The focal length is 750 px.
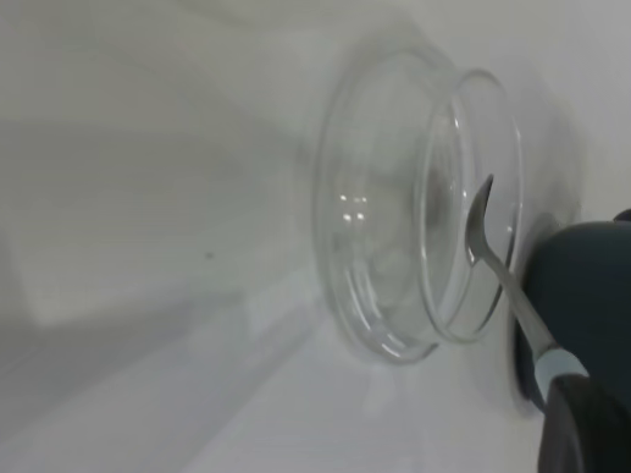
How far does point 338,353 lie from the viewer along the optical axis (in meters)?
0.20

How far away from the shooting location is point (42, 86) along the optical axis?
4.87 inches

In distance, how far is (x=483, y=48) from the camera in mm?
270

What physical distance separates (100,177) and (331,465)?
0.11 metres

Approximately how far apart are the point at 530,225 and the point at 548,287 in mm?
34

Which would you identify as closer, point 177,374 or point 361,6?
point 177,374

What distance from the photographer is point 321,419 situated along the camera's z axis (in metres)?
0.20

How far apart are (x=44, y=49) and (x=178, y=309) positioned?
5.5 centimetres

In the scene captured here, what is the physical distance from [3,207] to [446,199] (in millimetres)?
163

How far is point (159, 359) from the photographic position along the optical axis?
14.8 cm

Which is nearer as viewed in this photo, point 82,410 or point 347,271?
point 82,410

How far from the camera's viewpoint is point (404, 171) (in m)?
0.23

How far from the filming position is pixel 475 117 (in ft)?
0.88

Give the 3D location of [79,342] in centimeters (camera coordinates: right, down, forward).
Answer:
(-4.1, 1.9, 13.3)

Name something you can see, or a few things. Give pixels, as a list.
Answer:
- spoon [497, 265]

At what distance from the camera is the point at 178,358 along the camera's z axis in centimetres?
15.3

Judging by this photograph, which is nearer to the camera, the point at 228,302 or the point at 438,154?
the point at 228,302

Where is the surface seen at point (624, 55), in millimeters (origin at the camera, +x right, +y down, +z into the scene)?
(185, -108, 449)
